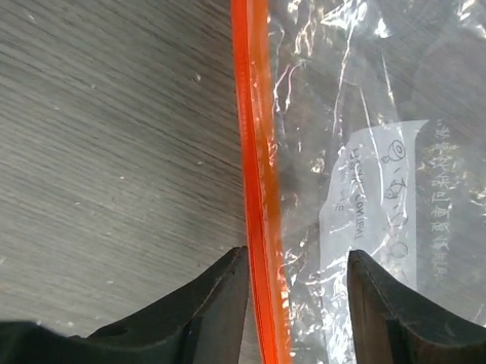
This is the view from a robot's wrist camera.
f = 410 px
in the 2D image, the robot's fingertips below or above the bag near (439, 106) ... Below
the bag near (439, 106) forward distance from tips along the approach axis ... 8.2 cm
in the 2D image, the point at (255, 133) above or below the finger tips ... Above
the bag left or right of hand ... Right
